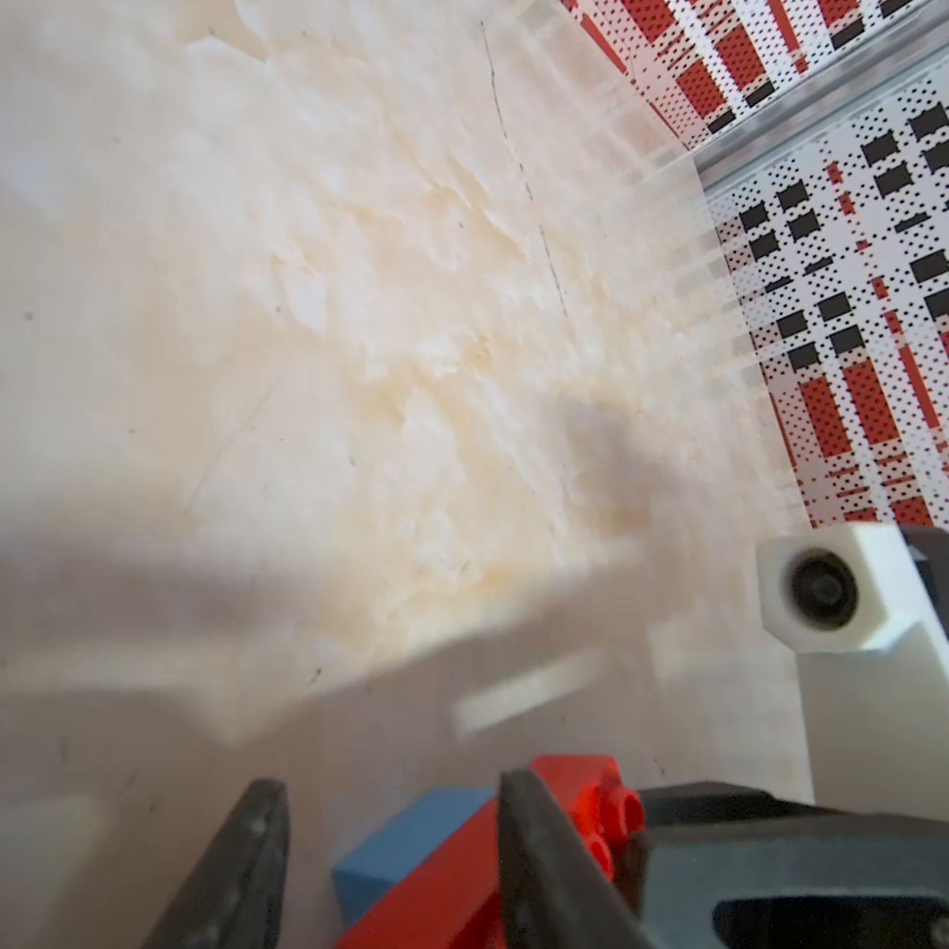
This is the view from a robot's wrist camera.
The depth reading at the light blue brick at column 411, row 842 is 12 cm.
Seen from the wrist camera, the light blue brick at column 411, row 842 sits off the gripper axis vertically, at 3 cm down.
